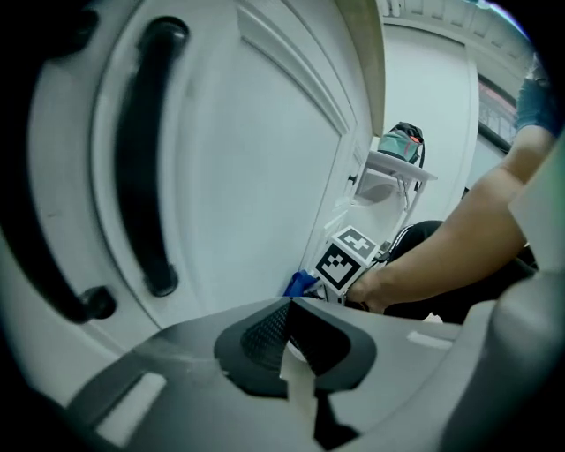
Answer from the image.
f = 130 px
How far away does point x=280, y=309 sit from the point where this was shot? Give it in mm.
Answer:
approx. 86 millimetres
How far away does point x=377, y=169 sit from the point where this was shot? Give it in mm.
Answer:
approx. 849 millimetres
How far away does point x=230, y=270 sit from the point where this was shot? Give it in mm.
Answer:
approx. 108 millimetres
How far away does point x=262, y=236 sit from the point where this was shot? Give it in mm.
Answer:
approx. 128 millimetres
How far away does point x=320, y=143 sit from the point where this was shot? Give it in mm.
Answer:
approx. 140 millimetres
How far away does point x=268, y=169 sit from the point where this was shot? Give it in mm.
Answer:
approx. 96 millimetres
